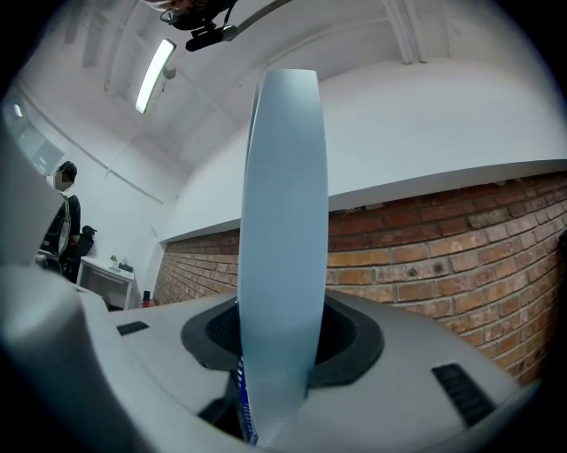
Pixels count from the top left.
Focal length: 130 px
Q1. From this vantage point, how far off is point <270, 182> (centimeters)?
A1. 7.7 cm

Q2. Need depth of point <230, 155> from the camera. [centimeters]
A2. 123.8 cm

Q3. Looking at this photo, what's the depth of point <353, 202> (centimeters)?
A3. 41.0 cm

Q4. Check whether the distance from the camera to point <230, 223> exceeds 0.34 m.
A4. yep

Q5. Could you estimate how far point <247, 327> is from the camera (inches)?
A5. 2.8 in

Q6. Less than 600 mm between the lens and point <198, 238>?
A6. nope

